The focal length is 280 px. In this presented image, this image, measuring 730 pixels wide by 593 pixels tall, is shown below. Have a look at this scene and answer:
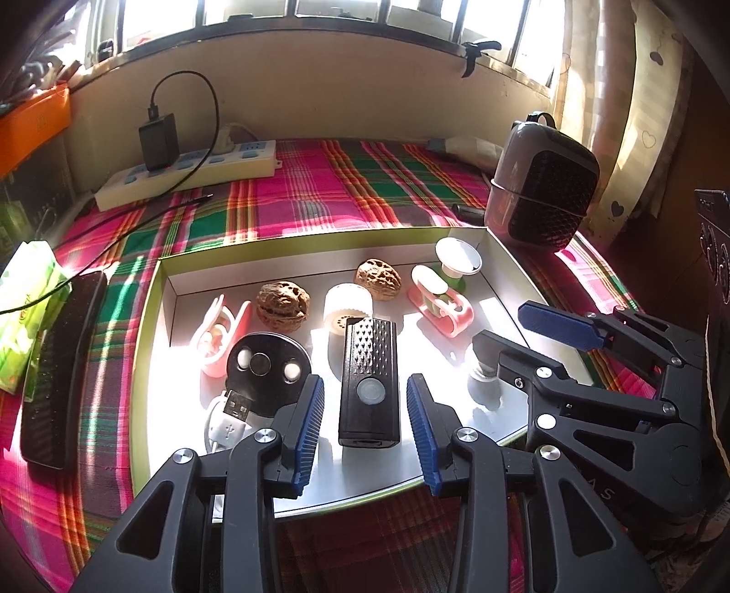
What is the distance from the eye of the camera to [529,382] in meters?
0.102

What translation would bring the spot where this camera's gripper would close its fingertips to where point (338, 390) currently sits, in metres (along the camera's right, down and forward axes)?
(-0.014, 0.008, 0.014)

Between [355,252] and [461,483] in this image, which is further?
[355,252]

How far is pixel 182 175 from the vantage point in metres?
0.250

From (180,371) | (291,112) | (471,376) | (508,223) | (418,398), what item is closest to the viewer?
(418,398)

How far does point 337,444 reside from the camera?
0.415ft

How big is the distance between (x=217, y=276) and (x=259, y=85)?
34.4 cm

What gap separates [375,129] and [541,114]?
0.290 meters

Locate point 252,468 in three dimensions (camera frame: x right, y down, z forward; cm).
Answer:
(-3.0, 4.3, 6.3)

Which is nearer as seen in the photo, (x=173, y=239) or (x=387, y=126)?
(x=173, y=239)

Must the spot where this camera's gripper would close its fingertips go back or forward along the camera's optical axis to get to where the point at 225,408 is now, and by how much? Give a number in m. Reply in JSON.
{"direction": "back", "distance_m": 0.018}

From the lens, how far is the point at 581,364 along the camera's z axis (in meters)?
0.135

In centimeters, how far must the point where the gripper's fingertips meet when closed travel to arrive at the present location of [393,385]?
1.4

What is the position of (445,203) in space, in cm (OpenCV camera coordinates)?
(9.5, -12.5, 30.4)

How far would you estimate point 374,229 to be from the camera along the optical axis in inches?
7.08

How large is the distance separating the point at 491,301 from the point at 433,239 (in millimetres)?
66

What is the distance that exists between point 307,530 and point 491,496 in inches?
3.61

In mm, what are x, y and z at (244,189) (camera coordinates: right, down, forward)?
(-131, -131, 267)

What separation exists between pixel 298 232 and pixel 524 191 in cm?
20.5

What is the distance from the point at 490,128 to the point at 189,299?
58.8 cm

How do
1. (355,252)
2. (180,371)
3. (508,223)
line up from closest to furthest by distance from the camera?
(180,371) < (355,252) < (508,223)

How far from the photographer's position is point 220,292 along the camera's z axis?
0.561 ft

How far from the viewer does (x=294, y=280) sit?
187 millimetres

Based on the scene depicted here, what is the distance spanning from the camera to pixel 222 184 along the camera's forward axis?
0.270 m

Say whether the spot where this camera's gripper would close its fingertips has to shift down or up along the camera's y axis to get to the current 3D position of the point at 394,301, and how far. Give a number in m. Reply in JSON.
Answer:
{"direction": "up", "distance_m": 0.041}

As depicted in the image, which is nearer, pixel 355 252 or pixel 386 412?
pixel 386 412

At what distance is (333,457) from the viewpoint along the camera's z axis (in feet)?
0.400
